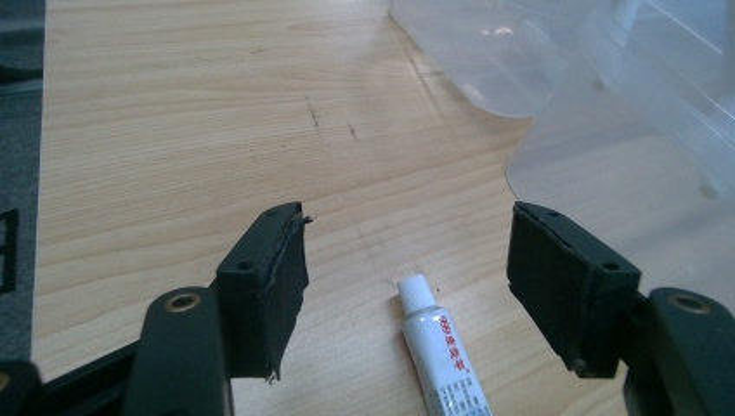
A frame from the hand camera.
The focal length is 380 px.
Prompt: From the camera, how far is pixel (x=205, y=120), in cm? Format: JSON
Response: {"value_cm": 23}

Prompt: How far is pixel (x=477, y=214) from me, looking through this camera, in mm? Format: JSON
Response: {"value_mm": 219}

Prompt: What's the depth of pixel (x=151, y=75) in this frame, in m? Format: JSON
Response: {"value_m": 0.25}

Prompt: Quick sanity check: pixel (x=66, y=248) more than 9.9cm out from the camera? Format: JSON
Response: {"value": true}

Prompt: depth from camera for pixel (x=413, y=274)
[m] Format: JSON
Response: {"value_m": 0.19}

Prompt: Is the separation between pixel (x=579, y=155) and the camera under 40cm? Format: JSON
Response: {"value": true}

